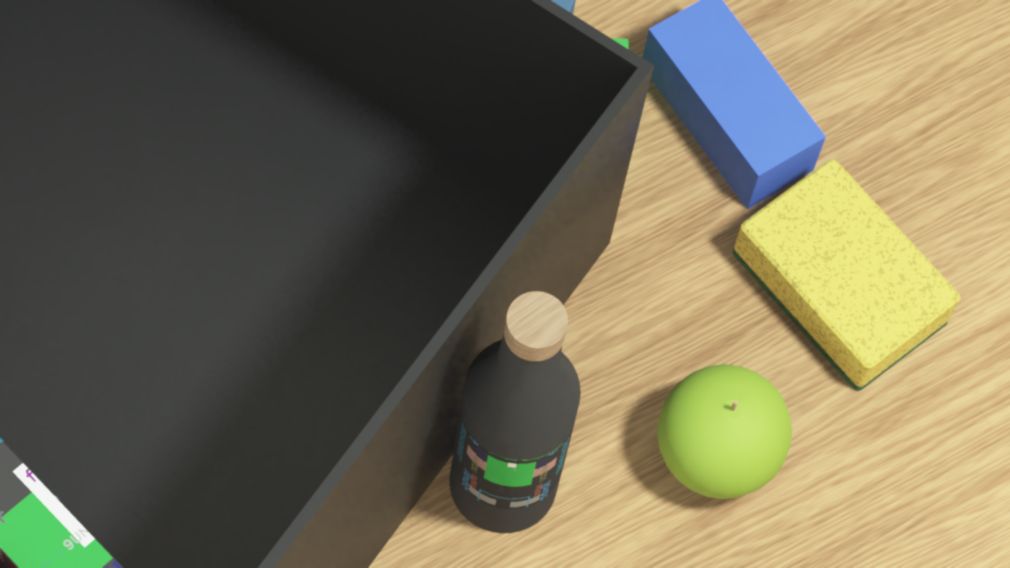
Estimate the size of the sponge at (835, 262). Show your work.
Physical span ~ 11.5 cm
Edges: (777, 197), (913, 350)
Span in pixels = sqrt((913 - 777)**2 + (350 - 197)**2) = 205 px
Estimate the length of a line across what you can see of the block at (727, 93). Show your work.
Physical span ~ 11.9 cm
Edges: (670, 16), (793, 182)
Span in pixels = sqrt((793 - 670)**2 + (182 - 16)**2) = 207 px
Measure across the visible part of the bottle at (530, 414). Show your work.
Physical span ~ 5.9 cm
Edges: (461, 402), (574, 422)
Span in pixels = sqrt((574 - 461)**2 + (422 - 402)**2) = 115 px
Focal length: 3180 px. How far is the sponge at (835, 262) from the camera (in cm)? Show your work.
Distance from the camera = focal length * physical span / span in pixels = 3180 * 11.5 / 205 = 178.4 cm
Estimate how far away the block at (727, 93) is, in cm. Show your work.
Distance from the camera = focal length * physical span / span in pixels = 3180 * 11.9 / 207 = 182.8 cm
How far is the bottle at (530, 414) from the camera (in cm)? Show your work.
Distance from the camera = focal length * physical span / span in pixels = 3180 * 5.9 / 115 = 163.1 cm
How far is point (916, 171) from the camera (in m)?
1.852
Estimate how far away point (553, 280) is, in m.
1.725
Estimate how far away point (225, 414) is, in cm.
175.7
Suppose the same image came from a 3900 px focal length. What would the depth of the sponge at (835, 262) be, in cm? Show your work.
Distance from the camera = focal length * physical span / span in pixels = 3900 * 11.5 / 205 = 218.8 cm
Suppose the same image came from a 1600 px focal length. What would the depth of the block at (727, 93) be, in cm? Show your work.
Distance from the camera = focal length * physical span / span in pixels = 1600 * 11.9 / 207 = 92.0 cm
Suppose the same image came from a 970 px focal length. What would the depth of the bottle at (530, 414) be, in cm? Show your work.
Distance from the camera = focal length * physical span / span in pixels = 970 * 5.9 / 115 = 49.8 cm
